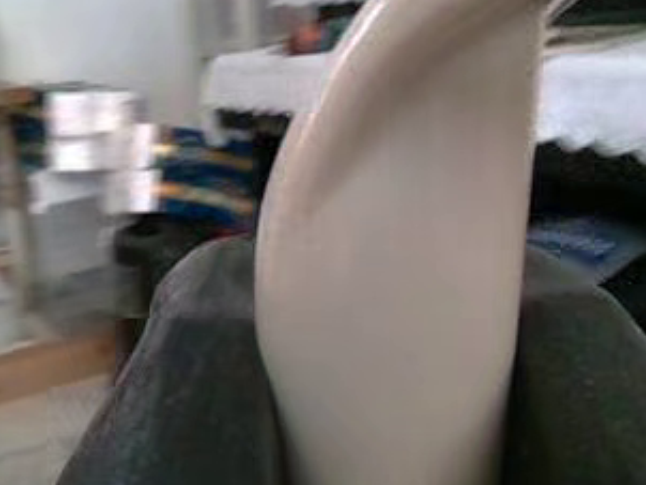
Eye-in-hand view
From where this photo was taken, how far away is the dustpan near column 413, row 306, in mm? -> 64 mm.
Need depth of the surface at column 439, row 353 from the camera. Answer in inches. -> 2.6 in.
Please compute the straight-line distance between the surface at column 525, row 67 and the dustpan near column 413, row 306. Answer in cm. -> 1.9 cm.
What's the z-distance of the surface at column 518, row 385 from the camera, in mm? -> 69 mm.
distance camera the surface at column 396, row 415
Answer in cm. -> 6.7 cm.
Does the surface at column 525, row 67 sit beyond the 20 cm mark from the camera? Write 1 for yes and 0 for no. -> 0
